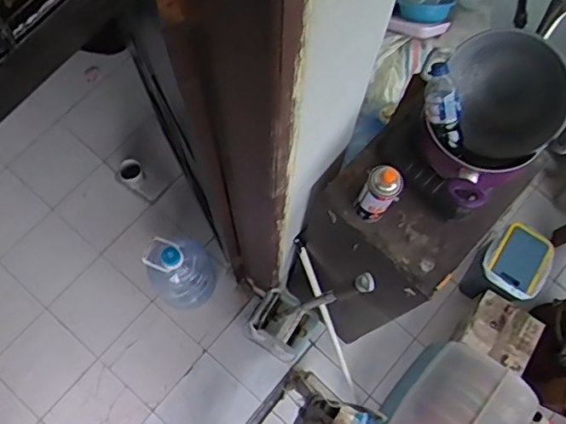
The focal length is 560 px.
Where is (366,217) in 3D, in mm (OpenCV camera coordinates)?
(186, 12, 1232)

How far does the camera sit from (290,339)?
192.7 centimetres

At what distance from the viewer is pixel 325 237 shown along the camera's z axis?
1431 millimetres

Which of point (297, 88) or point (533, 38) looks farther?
point (533, 38)

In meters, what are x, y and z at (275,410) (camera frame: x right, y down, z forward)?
(-0.028, 0.756, 2.118)

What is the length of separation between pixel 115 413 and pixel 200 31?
1791 millimetres

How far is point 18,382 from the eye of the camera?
81.38 inches

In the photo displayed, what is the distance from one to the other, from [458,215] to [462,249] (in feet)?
0.476

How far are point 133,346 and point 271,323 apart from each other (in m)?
0.582

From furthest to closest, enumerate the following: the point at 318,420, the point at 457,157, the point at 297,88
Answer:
the point at 318,420
the point at 457,157
the point at 297,88

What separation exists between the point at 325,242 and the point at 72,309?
1.195 meters

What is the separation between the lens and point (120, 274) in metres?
2.159

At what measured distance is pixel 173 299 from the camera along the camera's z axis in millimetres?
2042

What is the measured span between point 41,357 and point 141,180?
2.546 ft

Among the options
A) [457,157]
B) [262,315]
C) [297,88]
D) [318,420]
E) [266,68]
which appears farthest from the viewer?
[262,315]

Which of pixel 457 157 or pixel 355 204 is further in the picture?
pixel 355 204

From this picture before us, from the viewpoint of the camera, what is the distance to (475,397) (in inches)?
82.87

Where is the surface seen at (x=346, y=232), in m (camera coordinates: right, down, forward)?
(0.147, 0.046, 1.289)

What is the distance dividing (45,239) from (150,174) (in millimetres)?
483

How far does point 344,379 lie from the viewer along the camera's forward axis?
2203 millimetres

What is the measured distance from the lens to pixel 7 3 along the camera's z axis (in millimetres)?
280

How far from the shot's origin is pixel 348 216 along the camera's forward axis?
4.133 ft

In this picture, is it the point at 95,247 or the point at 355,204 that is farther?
the point at 95,247
